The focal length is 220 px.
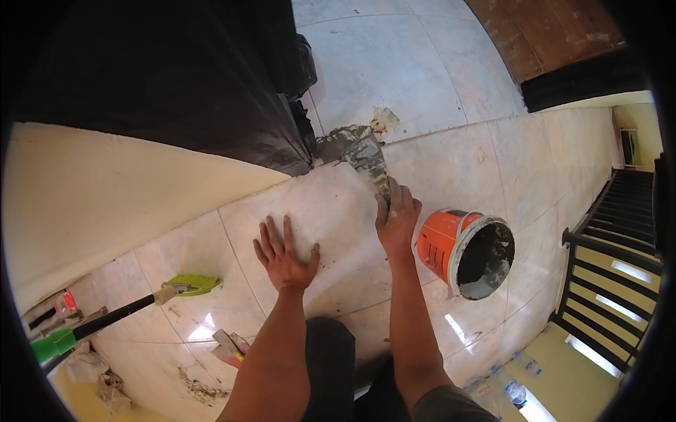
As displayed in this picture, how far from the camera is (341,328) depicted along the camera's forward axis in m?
0.47

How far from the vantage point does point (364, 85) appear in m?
0.46

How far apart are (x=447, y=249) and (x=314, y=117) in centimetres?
40.6

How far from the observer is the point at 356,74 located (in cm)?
45.4

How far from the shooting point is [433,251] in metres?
0.44

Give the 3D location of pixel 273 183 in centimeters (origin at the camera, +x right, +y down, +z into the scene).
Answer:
(-14.8, -5.9, 48.9)

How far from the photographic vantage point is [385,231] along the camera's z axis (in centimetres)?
42.2

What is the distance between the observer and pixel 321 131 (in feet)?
1.55

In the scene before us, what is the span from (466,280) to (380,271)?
0.749 feet

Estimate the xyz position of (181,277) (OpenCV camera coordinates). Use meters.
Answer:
(-0.429, 0.190, 0.470)

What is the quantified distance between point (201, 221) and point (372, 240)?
1.433ft

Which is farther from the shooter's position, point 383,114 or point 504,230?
point 383,114

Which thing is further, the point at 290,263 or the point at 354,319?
the point at 354,319

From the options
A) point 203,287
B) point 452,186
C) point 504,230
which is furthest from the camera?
point 452,186

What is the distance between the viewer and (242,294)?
0.51 metres

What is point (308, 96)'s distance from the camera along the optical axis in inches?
17.96

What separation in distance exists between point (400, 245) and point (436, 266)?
11.0cm

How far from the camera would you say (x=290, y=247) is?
48.4 cm

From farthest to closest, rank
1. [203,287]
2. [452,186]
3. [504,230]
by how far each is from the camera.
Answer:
[452,186], [203,287], [504,230]

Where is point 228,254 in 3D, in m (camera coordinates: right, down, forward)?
(-0.275, 0.117, 0.498)

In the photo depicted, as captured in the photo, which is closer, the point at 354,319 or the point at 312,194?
the point at 312,194

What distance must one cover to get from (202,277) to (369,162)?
0.51 m

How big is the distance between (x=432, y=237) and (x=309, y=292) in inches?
12.96
